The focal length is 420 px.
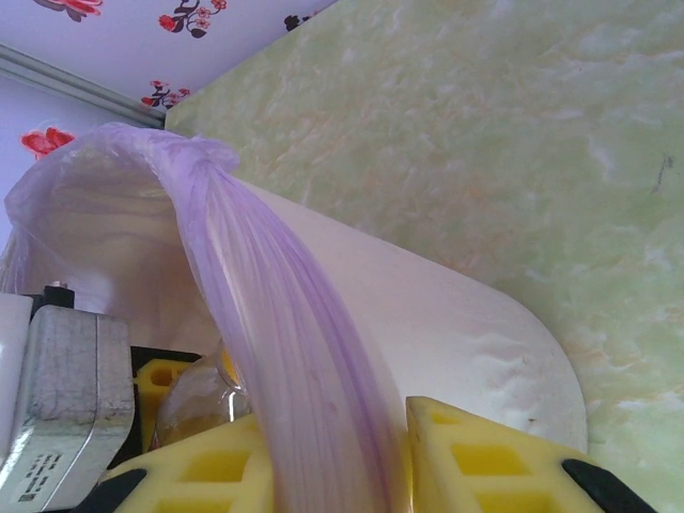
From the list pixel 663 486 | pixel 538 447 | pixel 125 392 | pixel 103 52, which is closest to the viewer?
pixel 538 447

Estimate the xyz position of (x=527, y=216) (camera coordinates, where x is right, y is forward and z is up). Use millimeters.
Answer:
(148, 337, 33)

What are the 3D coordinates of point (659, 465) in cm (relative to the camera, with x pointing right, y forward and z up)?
(20.1, 26.3, -13.3)

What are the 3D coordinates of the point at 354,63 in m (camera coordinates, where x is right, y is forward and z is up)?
(0.011, 0.490, 0.229)

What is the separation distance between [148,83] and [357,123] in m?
0.488

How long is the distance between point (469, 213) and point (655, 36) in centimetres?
18.0

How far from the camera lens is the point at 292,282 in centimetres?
8.6

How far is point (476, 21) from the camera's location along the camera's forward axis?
392mm

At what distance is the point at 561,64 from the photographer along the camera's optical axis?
33.7cm

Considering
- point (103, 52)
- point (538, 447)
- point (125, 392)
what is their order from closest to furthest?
point (538, 447) < point (125, 392) < point (103, 52)

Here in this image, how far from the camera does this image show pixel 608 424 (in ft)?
0.926

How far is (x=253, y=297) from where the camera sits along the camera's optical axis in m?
0.082

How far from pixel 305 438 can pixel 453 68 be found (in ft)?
1.334

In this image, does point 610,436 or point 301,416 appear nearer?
point 301,416

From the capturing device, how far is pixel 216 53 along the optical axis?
66.2cm

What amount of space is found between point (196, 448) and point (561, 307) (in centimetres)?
30.6

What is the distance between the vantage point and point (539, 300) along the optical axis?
32.3 cm

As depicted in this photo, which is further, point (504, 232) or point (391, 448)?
point (504, 232)

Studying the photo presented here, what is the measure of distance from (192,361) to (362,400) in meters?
0.142

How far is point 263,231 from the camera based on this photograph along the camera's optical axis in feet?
0.293

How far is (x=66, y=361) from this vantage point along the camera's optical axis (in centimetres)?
10.6

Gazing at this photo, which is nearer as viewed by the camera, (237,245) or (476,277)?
(237,245)

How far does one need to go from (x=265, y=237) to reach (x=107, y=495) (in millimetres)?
51
